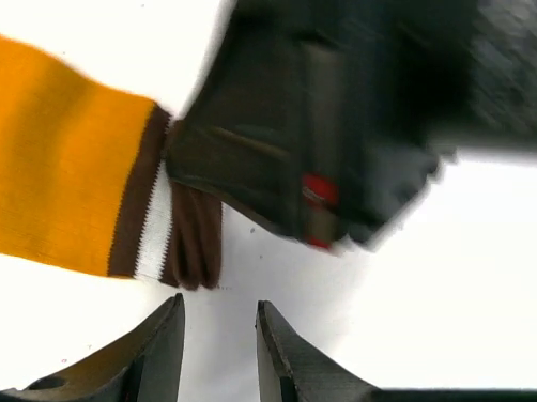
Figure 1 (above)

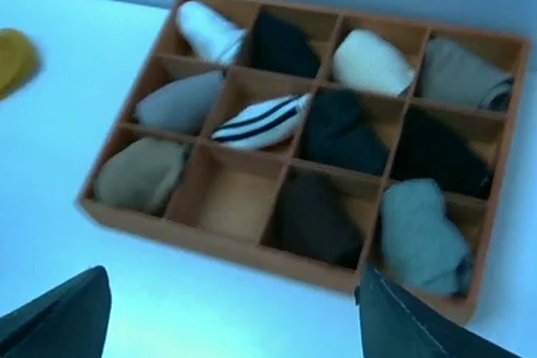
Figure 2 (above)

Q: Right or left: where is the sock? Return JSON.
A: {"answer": "right"}
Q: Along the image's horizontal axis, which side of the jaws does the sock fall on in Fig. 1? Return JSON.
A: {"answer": "left"}
